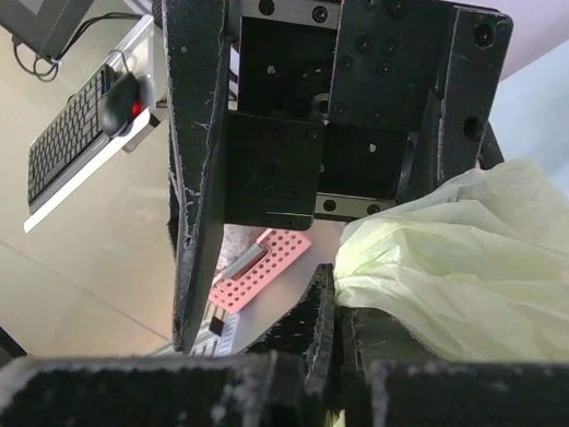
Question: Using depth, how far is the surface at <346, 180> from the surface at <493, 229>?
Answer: That's roughly 7.6 centimeters.

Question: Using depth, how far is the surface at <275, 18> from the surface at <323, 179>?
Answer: That's roughly 6.8 centimeters.

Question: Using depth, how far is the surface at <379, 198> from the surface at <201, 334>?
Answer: That's roughly 69.1 centimeters.

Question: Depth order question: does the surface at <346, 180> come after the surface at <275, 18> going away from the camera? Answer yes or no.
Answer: Yes

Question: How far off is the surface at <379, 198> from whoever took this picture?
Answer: Maybe 20.4 centimeters.

